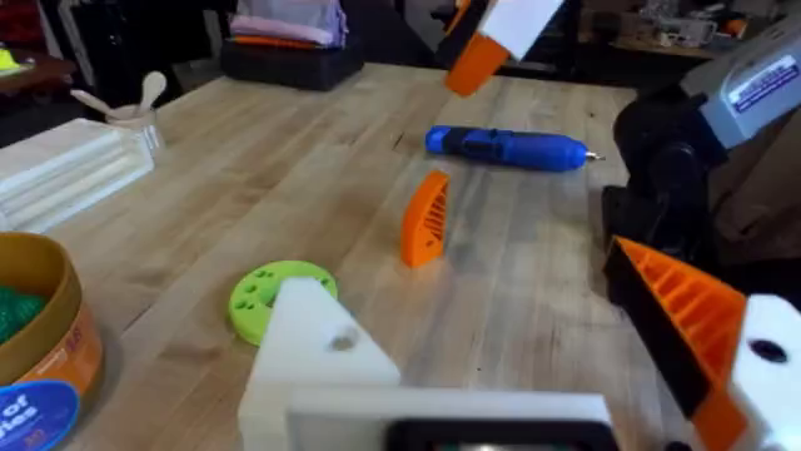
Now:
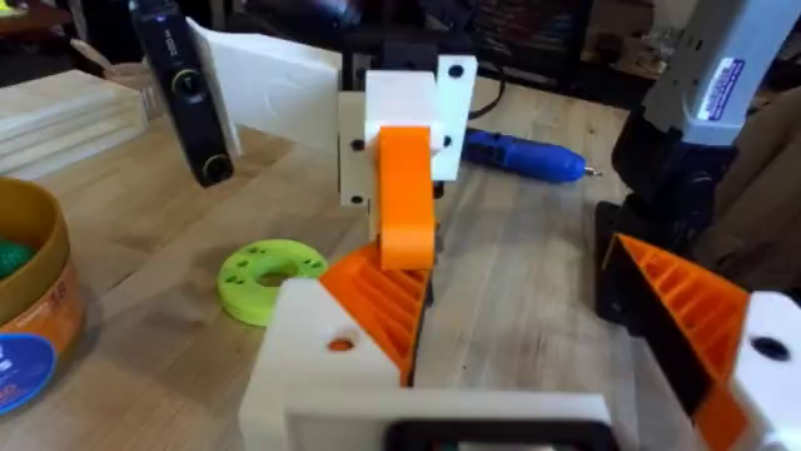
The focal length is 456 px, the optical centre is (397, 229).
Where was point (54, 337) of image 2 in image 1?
[75, 380]
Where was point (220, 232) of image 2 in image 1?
[229, 259]
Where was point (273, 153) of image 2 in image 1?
[274, 175]
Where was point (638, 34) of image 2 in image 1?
[636, 8]
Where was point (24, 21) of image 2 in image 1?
[33, 76]
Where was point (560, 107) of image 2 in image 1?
[558, 94]
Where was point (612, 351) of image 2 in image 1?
[630, 338]
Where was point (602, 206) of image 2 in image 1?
[608, 189]
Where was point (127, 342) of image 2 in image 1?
[146, 378]
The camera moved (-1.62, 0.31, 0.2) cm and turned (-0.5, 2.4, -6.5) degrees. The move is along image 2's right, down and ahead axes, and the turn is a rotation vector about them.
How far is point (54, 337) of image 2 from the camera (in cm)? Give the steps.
In image 1: (75, 380)
Lens distortion: small
With the camera's turn undone = (75, 380) rotated by (0.5, -2.4, 6.5) degrees = (31, 341)
Disparity in x = 31 - 54 = -23 px
Pixels from centre = 31 - 397 = -366 px
Depth = (focal length × move right - pixels from centre × move ahead) / disparity = (456 × (-1.62) - (-366) × 0.2) / (-23) = (-738.72 - (-73.2)) / (-23) = -665.52 / (-23) = 28.9 cm
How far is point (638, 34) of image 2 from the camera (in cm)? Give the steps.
In image 1: (636, 8)
Lens distortion: small
With the camera's turn undone = (636, 8) rotated by (0.5, -2.4, 6.5) degrees = (636, 35)
Disparity in x = 636 - 638 = -2 px, too small to triangulate
Estimated depth ≈ 150.3 cm
